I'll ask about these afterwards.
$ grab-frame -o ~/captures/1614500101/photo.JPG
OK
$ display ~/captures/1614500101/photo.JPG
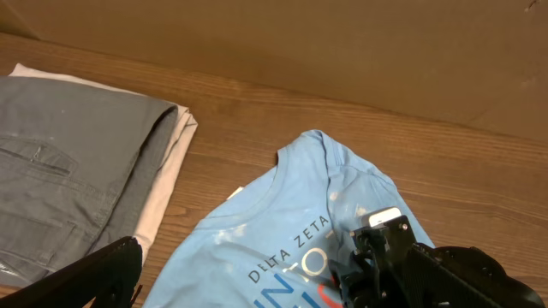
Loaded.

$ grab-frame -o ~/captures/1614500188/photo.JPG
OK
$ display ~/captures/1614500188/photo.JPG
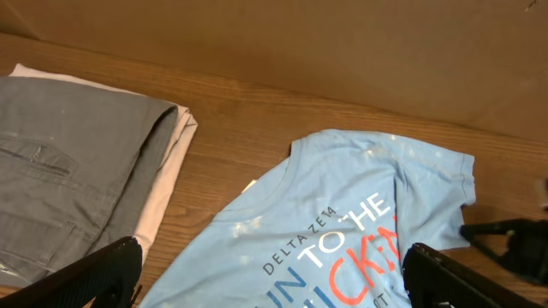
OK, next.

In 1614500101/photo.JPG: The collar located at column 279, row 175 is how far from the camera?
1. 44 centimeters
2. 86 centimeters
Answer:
1
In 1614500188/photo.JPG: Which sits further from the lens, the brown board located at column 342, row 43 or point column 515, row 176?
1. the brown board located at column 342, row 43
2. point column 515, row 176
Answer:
2
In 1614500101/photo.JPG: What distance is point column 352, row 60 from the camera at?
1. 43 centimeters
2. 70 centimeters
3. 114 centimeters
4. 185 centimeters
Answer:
1
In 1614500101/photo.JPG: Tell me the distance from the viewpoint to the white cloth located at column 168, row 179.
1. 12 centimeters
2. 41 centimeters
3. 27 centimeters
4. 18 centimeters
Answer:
2
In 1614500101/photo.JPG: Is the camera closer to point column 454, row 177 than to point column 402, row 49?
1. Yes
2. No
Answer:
2
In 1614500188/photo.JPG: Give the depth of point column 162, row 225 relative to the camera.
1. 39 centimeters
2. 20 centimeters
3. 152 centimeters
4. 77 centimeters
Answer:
1
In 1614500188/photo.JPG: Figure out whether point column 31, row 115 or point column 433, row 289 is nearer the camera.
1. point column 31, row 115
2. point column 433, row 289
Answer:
2
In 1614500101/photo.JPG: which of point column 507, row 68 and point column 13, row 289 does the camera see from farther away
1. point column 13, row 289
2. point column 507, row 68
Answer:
2
